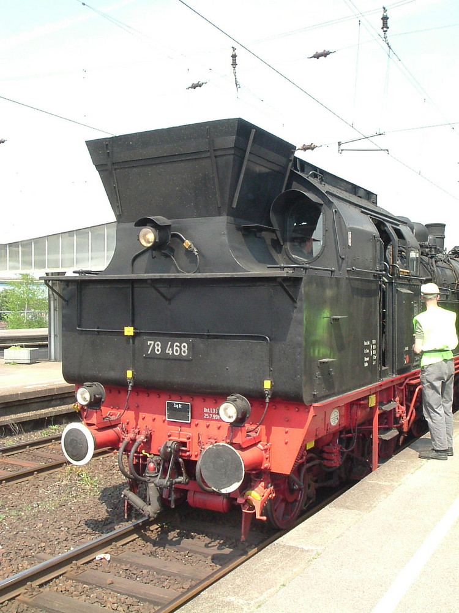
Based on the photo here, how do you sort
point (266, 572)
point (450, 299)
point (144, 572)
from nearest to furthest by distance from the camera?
point (266, 572) < point (144, 572) < point (450, 299)

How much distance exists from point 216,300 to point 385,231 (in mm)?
2684

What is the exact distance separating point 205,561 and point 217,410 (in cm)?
123

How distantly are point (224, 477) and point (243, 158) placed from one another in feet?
8.05

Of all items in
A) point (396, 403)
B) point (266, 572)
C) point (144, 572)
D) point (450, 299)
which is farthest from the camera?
point (450, 299)

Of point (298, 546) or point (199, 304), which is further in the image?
point (199, 304)

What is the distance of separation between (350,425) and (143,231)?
2550mm

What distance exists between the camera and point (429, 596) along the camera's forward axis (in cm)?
305

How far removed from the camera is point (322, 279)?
4.44m

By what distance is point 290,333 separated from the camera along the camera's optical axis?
4.21 m

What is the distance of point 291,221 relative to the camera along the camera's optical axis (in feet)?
17.1

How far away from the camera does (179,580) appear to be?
14.1 feet

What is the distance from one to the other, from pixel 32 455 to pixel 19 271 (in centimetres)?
2414

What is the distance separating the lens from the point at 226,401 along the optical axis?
435 cm

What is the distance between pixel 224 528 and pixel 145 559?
880mm

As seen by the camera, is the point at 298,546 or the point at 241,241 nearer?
the point at 298,546

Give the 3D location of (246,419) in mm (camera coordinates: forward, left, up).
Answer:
(4320, -131, -848)

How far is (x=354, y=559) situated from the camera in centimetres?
350

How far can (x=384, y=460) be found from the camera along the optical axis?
675cm

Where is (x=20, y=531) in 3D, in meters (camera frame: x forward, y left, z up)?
(5.25, 1.91, -2.05)

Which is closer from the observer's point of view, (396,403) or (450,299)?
(396,403)

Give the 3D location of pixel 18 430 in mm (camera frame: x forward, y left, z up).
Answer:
(9625, 3538, -2063)

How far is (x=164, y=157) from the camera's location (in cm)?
480
